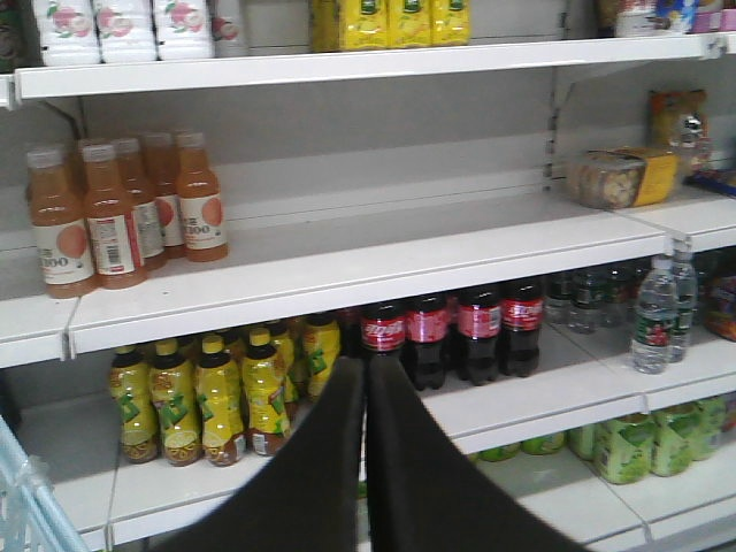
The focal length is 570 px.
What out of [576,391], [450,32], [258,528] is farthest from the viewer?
[576,391]

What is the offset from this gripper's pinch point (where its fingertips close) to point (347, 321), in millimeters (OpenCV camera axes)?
(-32, 81, 887)

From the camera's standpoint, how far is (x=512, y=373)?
1064 millimetres

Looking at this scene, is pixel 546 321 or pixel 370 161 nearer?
pixel 370 161

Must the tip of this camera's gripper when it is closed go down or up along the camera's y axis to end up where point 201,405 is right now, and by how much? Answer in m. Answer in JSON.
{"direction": "down", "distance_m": 0.187}

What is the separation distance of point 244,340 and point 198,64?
42.1cm

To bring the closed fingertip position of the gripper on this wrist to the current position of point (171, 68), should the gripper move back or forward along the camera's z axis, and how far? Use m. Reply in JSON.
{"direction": "forward", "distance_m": 0.496}

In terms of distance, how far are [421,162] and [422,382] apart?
1.369 ft

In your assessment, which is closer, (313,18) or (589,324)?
(313,18)

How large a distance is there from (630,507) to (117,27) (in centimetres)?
116.6

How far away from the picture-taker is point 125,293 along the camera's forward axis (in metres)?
0.781

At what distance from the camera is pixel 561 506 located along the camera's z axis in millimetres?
1094

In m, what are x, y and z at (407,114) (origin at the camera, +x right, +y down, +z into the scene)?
(0.079, -0.272, 1.069)

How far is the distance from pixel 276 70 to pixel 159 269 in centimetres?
37.7

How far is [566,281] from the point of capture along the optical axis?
48.36 inches

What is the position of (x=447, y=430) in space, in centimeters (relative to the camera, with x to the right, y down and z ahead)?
(13.5, 28.2, 93.6)

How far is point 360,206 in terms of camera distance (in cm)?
109.5

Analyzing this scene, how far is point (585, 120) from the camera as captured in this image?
117.3cm

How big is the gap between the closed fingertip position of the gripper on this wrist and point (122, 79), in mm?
593

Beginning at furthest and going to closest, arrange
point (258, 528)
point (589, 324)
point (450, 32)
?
point (589, 324) > point (450, 32) > point (258, 528)

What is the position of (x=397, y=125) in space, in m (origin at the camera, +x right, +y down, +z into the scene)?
(0.059, -0.251, 1.070)

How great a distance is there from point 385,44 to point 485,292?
0.458 metres

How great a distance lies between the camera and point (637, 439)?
1.110 m

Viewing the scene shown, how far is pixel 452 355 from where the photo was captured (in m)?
1.069

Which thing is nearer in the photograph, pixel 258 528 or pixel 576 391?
pixel 258 528

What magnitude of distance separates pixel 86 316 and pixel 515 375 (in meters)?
0.739

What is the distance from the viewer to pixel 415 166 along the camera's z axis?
1.103 m
